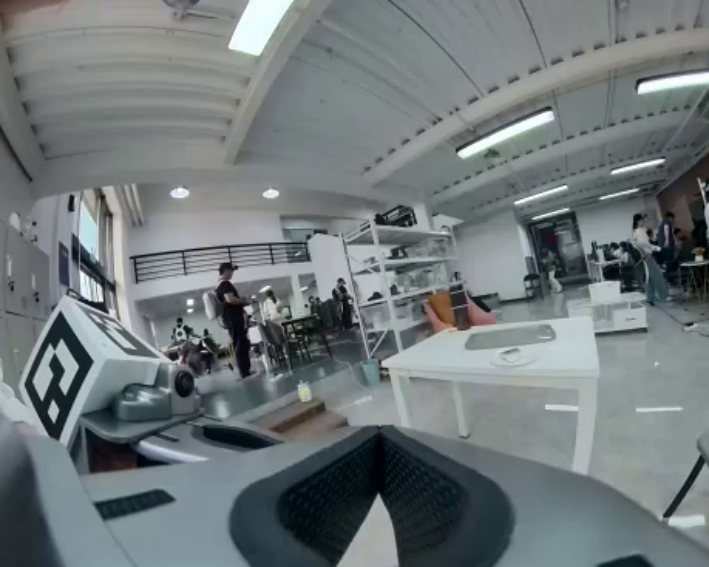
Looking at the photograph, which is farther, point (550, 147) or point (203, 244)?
point (203, 244)

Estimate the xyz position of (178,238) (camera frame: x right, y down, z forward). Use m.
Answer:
(-3.775, -1.023, 4.487)

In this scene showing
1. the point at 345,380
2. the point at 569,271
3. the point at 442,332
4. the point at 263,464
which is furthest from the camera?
the point at 569,271

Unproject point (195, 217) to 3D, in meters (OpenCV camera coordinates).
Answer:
(-3.478, -1.497, 4.659)

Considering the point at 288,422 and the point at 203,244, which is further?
the point at 203,244

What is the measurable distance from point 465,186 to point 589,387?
15.673ft

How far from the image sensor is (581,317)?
30.74 inches

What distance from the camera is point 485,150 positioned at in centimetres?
268.6

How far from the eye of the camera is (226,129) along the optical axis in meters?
2.005

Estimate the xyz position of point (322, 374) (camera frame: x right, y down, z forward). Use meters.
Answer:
(-0.448, 1.196, 2.947)

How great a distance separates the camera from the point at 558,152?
285.7 cm

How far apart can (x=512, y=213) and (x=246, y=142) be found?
5.862 meters

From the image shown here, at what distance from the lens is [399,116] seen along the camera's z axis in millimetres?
2411

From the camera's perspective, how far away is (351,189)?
11.635 ft

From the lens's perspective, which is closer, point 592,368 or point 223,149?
point 592,368

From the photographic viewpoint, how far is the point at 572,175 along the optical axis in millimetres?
3826

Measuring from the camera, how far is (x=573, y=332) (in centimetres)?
64.8

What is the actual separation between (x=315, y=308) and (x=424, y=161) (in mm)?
3814

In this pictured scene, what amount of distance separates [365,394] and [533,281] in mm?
5559

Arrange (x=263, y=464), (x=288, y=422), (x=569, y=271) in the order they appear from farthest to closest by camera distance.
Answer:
(x=569, y=271) > (x=288, y=422) > (x=263, y=464)

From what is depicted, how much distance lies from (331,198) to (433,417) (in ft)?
17.016

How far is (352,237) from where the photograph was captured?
305.0 centimetres

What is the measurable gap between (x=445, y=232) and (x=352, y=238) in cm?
169.2
